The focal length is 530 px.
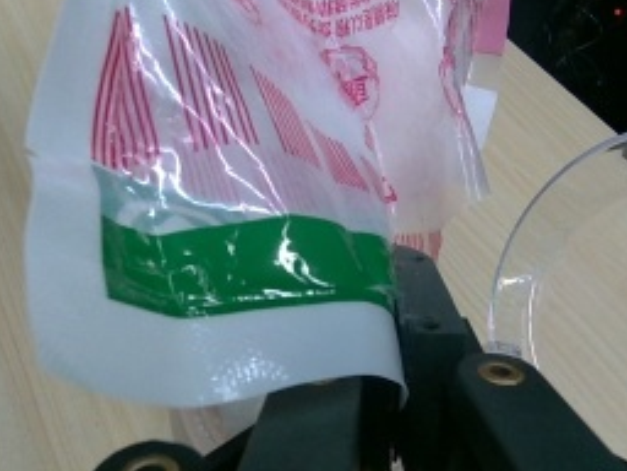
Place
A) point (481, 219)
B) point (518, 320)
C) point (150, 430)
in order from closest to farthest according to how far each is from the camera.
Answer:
point (518, 320) → point (150, 430) → point (481, 219)

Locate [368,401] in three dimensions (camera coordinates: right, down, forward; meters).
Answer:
(0.008, 0.024, 0.076)

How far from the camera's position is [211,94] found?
82mm

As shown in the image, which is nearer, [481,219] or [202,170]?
[202,170]

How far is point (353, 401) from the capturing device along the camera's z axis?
67mm

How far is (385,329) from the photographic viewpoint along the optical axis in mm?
80

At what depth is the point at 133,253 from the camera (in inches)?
2.90

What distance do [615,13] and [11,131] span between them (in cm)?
199.4

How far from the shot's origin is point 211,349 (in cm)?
7.2

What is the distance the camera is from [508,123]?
450mm

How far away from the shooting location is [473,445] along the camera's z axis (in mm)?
65

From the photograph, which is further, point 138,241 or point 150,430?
point 150,430

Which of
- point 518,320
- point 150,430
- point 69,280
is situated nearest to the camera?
point 69,280

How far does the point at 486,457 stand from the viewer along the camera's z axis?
6.1 cm

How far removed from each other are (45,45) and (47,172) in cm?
32.3

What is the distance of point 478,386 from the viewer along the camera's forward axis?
2.68 inches

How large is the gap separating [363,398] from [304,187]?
0.033 meters

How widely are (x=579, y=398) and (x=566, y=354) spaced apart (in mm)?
27

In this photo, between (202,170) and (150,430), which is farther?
(150,430)

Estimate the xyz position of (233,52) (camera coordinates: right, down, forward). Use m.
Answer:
(-0.013, -0.030, 0.088)

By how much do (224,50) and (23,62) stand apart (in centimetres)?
30.3

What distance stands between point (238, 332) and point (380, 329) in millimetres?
21

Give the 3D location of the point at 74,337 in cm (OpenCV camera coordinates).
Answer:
(-3.1, 1.3, 7.0)
